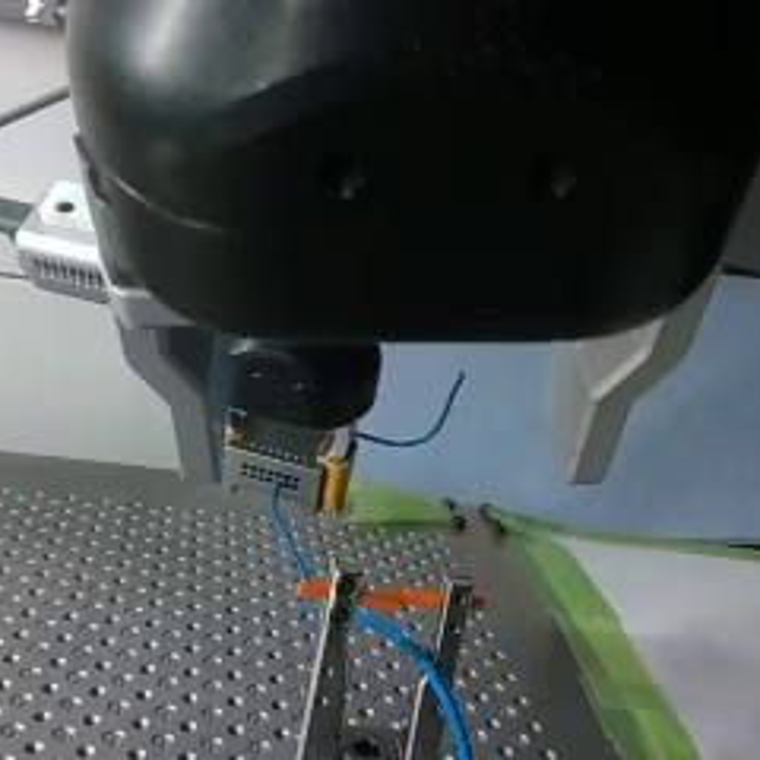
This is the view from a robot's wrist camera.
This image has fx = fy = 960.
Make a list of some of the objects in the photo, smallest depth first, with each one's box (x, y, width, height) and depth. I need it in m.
metal clamp post: [298, 567, 63, 193], 0.207 m
metal clamp post: [405, 576, 70, 184], 0.212 m
green tape: [519, 532, 181, 228], 0.494 m
green tape: [345, 481, 108, 45], 0.658 m

